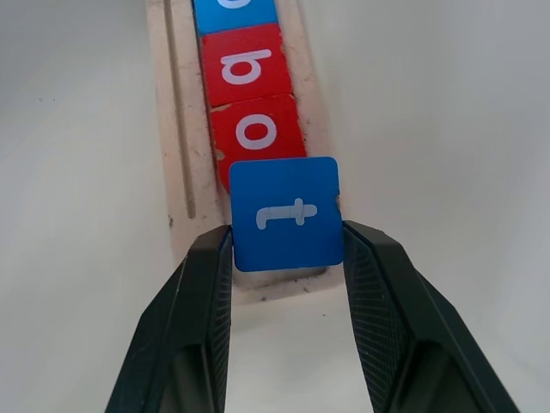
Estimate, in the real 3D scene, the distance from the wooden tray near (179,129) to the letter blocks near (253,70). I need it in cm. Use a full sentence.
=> As the crow flies, the wooden tray near (179,129) to the letter blocks near (253,70) is 3.3 cm.
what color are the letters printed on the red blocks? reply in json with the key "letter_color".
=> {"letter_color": "white"}
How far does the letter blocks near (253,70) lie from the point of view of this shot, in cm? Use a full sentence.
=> The letter blocks near (253,70) has a depth from the camera of 11.7 cm.
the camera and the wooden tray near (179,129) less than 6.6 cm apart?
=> No
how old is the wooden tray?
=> i can't tell the tray's age from a photo.
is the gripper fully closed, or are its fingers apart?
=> its fingers are apart, with a blue block between them.
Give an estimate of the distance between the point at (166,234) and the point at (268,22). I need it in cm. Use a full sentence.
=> From the point at (166,234) to the point at (268,22) it is 8.4 cm.
